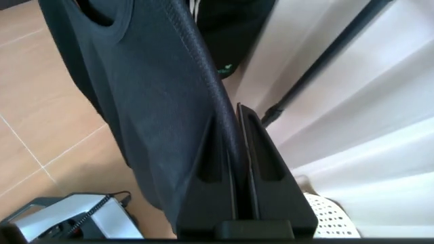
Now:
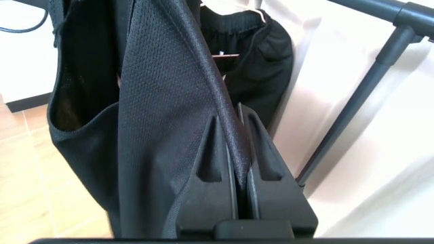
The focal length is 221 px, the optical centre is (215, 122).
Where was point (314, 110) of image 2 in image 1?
[295, 34]
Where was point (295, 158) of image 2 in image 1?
[270, 80]
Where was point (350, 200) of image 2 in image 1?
[315, 115]
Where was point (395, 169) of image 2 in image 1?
[358, 89]
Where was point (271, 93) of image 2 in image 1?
[254, 15]
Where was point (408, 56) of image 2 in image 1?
out of view
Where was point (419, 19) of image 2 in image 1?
out of view
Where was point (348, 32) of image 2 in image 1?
out of view
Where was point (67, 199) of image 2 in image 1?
[40, 133]
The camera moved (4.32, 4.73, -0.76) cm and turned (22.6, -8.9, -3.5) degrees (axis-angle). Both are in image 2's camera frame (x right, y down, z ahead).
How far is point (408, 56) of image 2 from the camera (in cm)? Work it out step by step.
Same point in image 1: out of view, so can't triangulate
Depth by eye ≈ 38.9 cm
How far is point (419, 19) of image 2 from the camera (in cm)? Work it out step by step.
Same point in image 1: out of view, so can't triangulate
Depth by eye ≈ 24.0 cm
